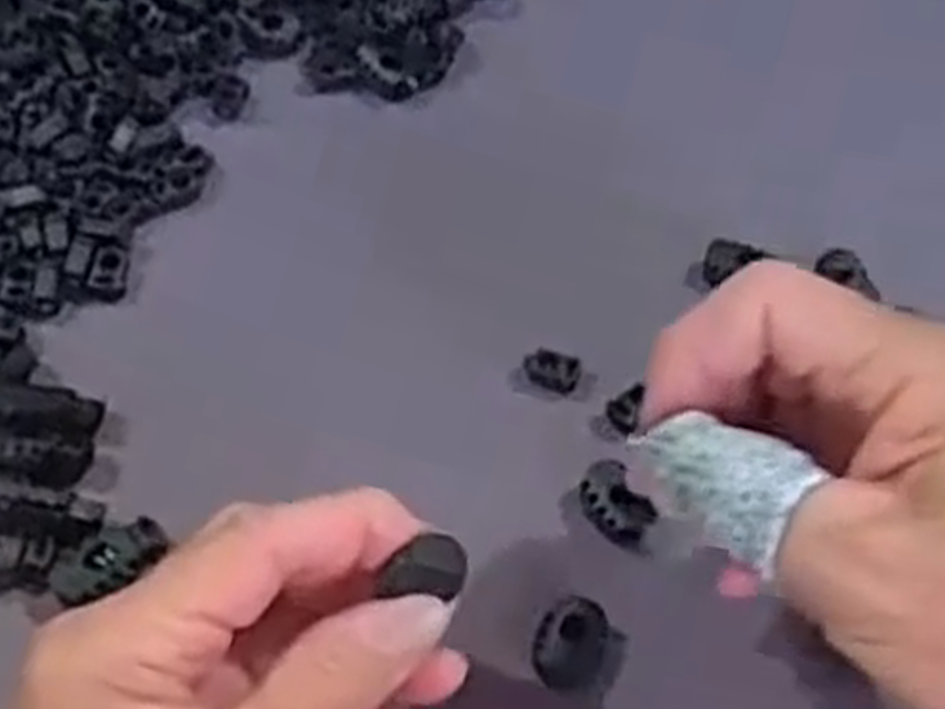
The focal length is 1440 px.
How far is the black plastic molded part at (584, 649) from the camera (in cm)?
35.9
